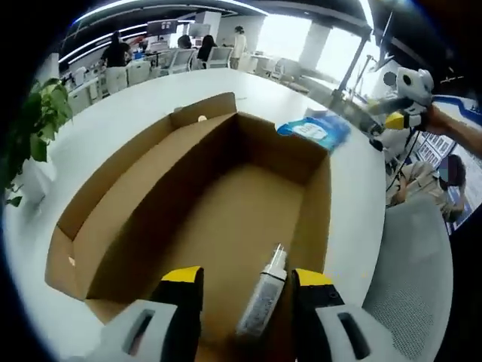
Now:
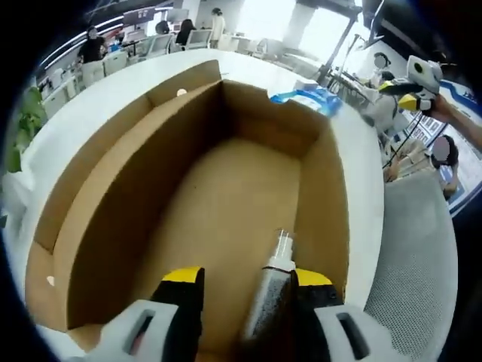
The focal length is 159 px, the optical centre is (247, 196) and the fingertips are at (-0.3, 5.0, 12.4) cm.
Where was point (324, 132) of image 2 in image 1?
[322, 162]
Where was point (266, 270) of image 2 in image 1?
[262, 275]
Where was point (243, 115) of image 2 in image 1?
[254, 144]
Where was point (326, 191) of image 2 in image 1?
[317, 215]
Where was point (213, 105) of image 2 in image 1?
[229, 134]
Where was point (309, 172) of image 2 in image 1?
[308, 197]
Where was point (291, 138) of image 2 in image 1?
[294, 166]
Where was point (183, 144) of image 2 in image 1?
[202, 167]
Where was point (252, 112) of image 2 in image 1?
[262, 143]
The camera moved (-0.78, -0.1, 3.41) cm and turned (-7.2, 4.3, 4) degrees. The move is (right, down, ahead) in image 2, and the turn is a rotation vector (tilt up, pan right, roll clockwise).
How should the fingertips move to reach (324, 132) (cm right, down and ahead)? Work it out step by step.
Match in image 1: (322, 162)
Lens distortion: too large to triangulate
Depth by eye ≈ 17.7 cm
Right of the camera ≈ 9.9 cm
Down from the camera ≈ -8.2 cm
From the fingertips = (right, down, depth) − fingertips = (9.9, -8.2, 17.7) − (-0.3, 5.0, 12.4) = (10.2, -13.2, 5.3) cm
Between the fingers? no
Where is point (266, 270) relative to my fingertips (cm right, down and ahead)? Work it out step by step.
Match in image 1: (262, 275)
Lens distortion: too large to triangulate
Depth by eye ≈ 12.7 cm
Right of the camera ≈ 1.6 cm
Down from the camera ≈ 6.4 cm
From the fingertips = (right, down, depth) − fingertips = (1.6, 6.4, 12.7) − (-0.3, 5.0, 12.4) = (1.9, 1.4, 0.3) cm
Between the fingers? maybe
